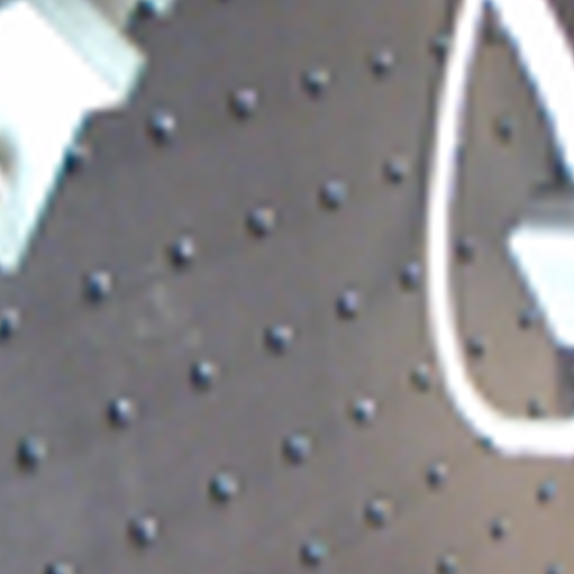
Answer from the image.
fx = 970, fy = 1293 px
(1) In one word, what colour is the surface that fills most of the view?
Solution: Grey
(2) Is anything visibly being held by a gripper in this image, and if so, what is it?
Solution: Nothing visibly held
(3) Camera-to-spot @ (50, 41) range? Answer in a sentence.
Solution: It's roughly 20.4 centimetres from the lens.
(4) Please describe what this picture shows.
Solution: The picture is a blurry view of a dark grey surface covered with rows of small, evenly spaced dots, with a white cable-like strand curving along the right side and pale angular objects at the edges.
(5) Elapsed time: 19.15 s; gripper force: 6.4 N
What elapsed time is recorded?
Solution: 19.15 s
